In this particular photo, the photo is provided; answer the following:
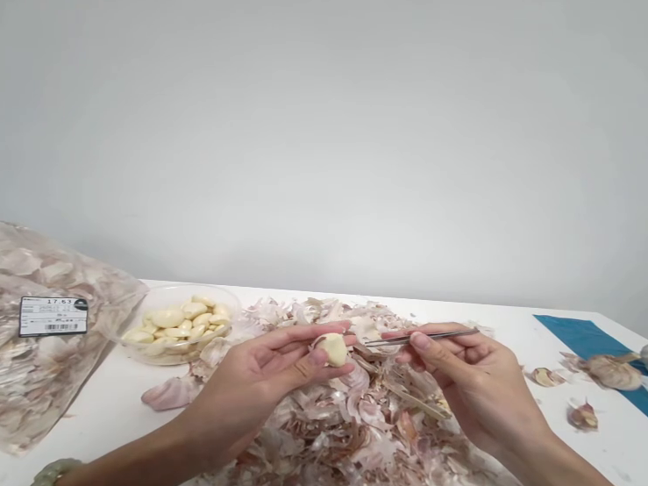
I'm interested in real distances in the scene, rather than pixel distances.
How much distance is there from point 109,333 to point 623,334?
0.81m

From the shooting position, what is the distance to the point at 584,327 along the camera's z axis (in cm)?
48.7

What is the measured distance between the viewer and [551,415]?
0.28 metres

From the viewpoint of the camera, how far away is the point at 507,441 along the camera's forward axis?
15.3 centimetres

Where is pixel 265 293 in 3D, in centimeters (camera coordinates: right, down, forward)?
(-9.7, 11.4, 45.1)

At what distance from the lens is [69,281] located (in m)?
0.27

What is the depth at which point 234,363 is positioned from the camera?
17.5 centimetres

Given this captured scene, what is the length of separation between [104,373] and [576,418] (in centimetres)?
49.8

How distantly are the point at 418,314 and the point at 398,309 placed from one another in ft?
0.11

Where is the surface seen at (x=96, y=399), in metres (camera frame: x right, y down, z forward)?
(-0.208, 0.191, 0.227)

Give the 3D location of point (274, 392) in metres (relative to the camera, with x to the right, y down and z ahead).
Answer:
(-0.030, 0.121, 0.153)

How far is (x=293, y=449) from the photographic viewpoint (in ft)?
0.58

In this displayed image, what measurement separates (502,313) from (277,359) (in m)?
0.47

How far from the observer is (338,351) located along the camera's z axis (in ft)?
0.62

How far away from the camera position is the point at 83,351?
0.787 feet

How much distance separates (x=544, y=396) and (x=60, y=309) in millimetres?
533

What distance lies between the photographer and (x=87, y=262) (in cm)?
31.2

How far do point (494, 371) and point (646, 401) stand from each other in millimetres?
338
